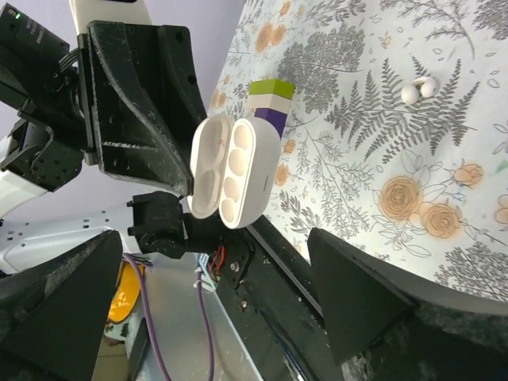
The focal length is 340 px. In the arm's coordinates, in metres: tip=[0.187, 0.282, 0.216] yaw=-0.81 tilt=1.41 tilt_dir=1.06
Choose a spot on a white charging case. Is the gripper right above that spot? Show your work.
White charging case: pixel (234, 147)
Where the gripper would land: (476, 268)
Gap right in the picture ≈ -0.016 m
Gap up in the picture ≈ 0.057 m
Picture right, in the arm's axes = (cos(yaw), sin(yaw)) = (cos(-0.81), sin(-0.81)) = (0.689, -0.724)
Picture up, in the arm's axes = (-sin(yaw), cos(yaw)) = (0.724, 0.689)
Move = gap right * picture right + gap up * picture up = -0.016 * (0.689, -0.724) + 0.057 * (0.724, 0.689) = (0.030, 0.051) m
New position = tip + move = (0.187, 0.282) + (0.030, 0.051) = (0.217, 0.333) m
Distance to move = sqrt(0.030^2 + 0.051^2) = 0.059 m
Lined up (within 0.02 m)? 0.059 >= 0.02, so no
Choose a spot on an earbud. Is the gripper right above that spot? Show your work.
Earbud: pixel (426, 83)
Where the gripper would land: (476, 268)
Gap right in the picture ≈ 0.005 m, ignoring height (the point only appears left of the landing spot because of the viewpoint)
Gap up in the picture ≈ 0.151 m
Picture right, in the arm's axes = (cos(yaw), sin(yaw)) = (cos(-0.81), sin(-0.81)) = (0.689, -0.724)
Picture up, in the arm's axes = (-sin(yaw), cos(yaw)) = (0.724, 0.689)
Move = gap right * picture right + gap up * picture up = 0.005 * (0.689, -0.724) + 0.151 * (0.724, 0.689) = (0.113, 0.100) m
New position = tip + move = (0.187, 0.282) + (0.113, 0.100) = (0.300, 0.382) m
Distance to move = sqrt(0.113^2 + 0.100^2) = 0.151 m
Lined up (within 0.02 m)? 0.151 >= 0.02, so no
